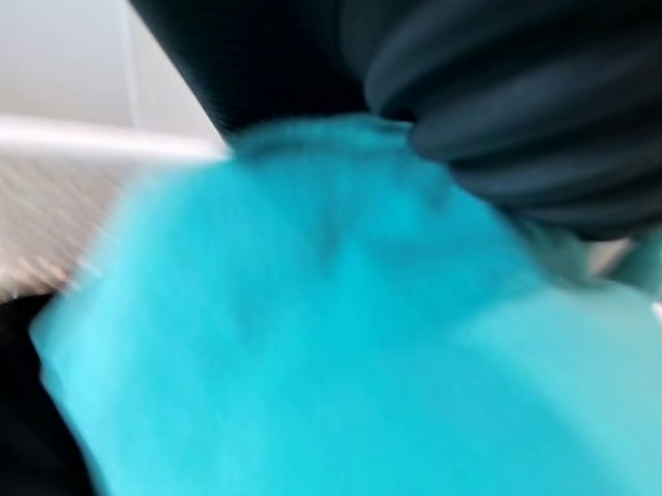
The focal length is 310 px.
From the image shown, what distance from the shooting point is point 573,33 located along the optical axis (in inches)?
2.81

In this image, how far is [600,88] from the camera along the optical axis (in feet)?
0.234

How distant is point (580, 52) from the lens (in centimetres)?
7.1

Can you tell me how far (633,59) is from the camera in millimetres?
68

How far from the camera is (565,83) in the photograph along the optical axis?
2.91 inches
